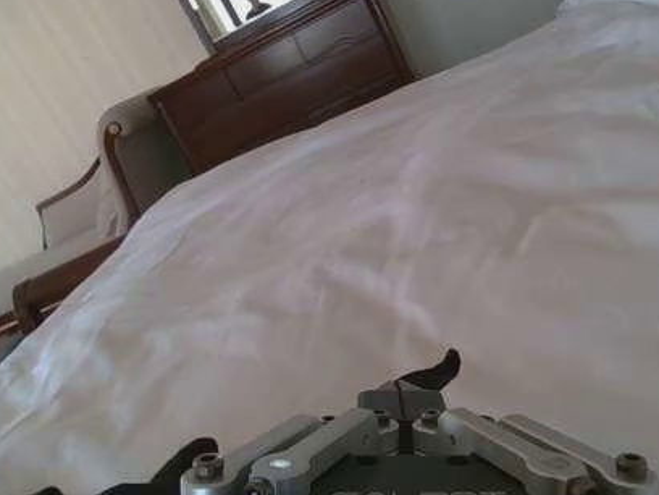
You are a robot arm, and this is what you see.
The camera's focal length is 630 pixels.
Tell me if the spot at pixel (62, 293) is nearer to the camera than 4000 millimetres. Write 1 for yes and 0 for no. 1
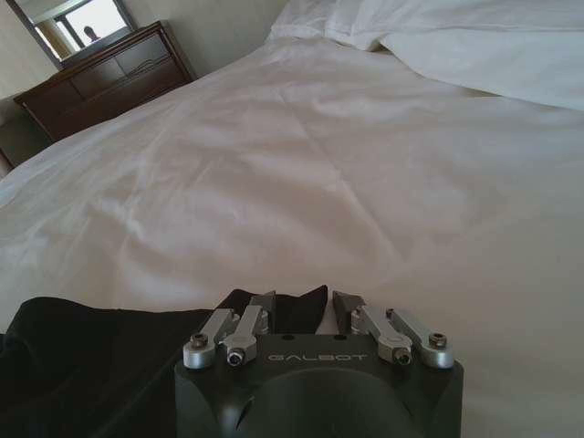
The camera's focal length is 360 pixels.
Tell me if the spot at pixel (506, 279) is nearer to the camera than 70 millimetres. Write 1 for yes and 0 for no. 0
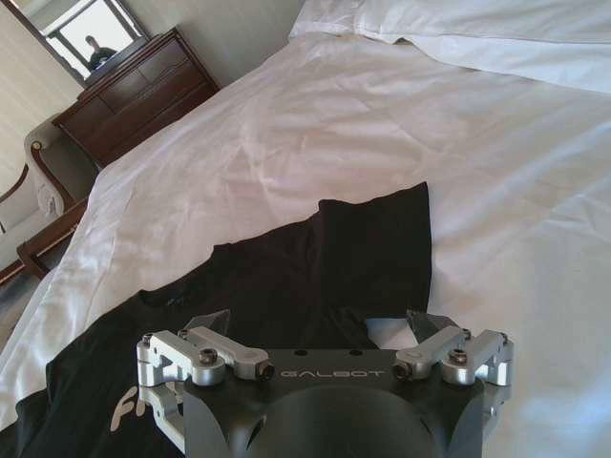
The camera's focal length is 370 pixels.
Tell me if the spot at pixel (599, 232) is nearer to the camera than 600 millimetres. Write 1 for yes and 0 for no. 1
